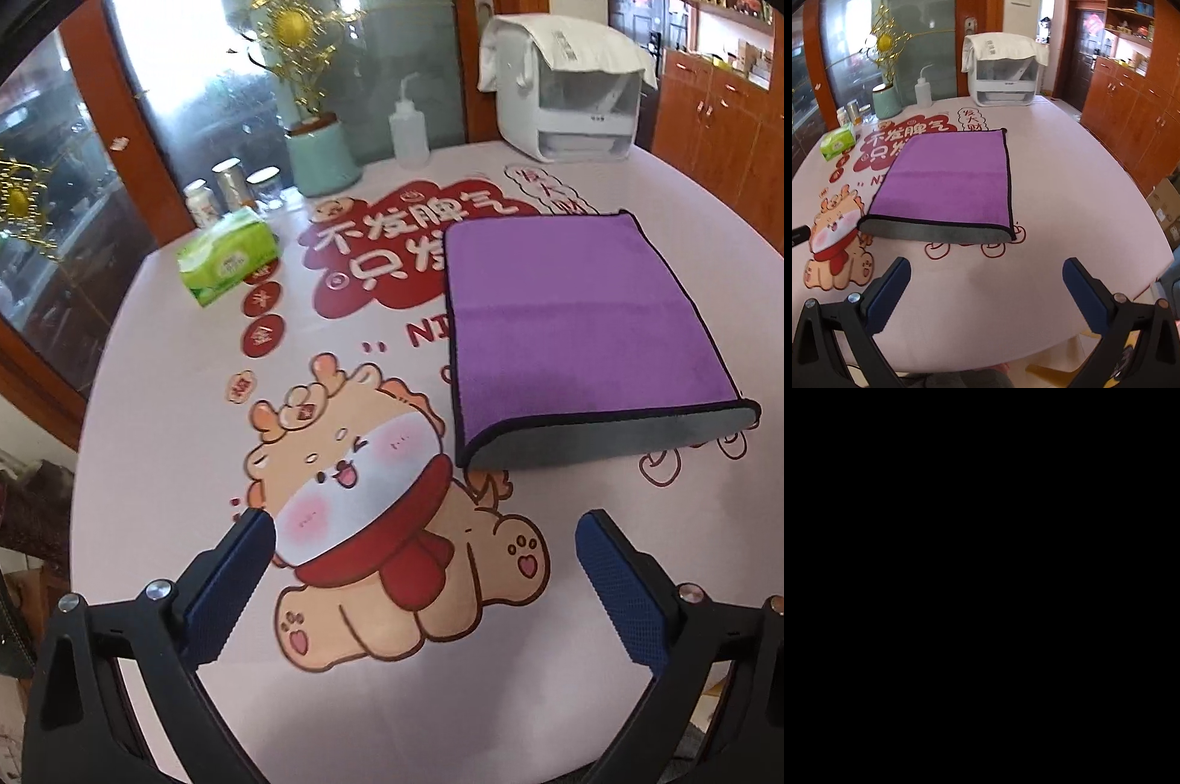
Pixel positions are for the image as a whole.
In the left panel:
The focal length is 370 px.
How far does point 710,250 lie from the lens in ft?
1.214

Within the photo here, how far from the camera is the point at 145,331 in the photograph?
0.467 metres

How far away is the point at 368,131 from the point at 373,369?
1.882 feet

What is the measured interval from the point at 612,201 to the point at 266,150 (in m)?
0.625

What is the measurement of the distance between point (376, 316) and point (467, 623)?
0.298 m

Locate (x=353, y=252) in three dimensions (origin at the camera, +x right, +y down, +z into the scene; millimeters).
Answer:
(-50, -179, 455)

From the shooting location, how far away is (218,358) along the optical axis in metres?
0.394

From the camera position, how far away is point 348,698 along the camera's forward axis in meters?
0.193

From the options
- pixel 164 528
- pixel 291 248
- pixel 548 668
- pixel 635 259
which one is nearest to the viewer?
pixel 548 668

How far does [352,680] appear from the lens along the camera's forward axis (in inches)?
7.90

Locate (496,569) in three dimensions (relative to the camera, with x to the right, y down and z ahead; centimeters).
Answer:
(7.1, 12.3, 22.9)

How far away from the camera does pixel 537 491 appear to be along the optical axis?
0.254 metres

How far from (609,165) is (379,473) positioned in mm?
710

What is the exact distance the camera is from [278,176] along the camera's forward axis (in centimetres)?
56.0

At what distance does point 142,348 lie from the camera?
0.446 metres

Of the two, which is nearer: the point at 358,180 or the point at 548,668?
the point at 548,668

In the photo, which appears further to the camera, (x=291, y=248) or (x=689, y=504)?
(x=291, y=248)
